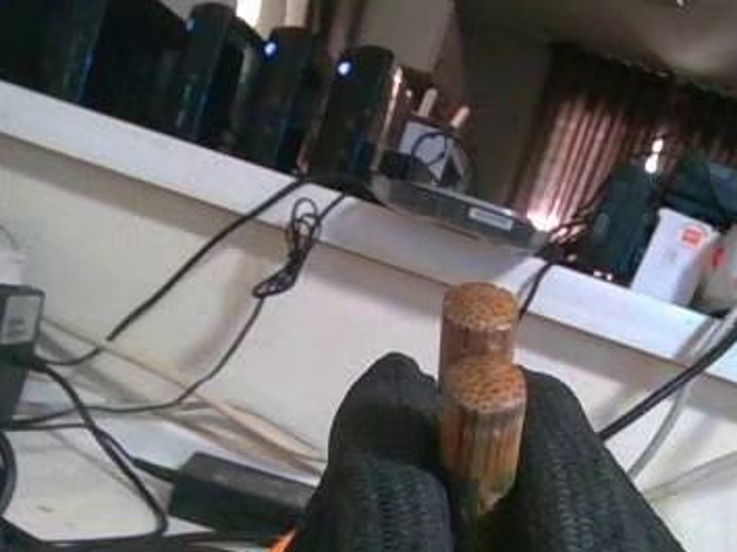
Prompt: What depth would a depth sensor at the camera report for pixel 590,241 (centimeters)?
Response: The distance from the camera to pixel 590,241 is 62.9 cm.

Prompt: What's the length of the vector from pixel 451,440 to pixel 25,274 (centimeters)?
Response: In the real scene, pixel 451,440 and pixel 25,274 are separated by 63.9 cm, point to point.

Prompt: What's the camera's distance to pixel 133,407 (centimeters)?
Response: Measured from the camera, pixel 133,407 is 62.9 cm away.

Prompt: Does pixel 451,440 or pixel 715,179 sit farther from the camera?
Response: Out of pixel 451,440 and pixel 715,179, the one further from the camera is pixel 715,179.

Prompt: Report the depth value at pixel 200,513. [centimeters]
Response: The camera is separated from pixel 200,513 by 55.5 cm.

Prompt: What is the depth value of pixel 25,274 (centimeters)?
Response: Pixel 25,274 lies at roughly 65.1 cm from the camera.

Prompt: In this picture, how far from the camera is pixel 534,472 (centimeters)?
Response: Along the camera's viewing axis, pixel 534,472 is 7.3 cm out.

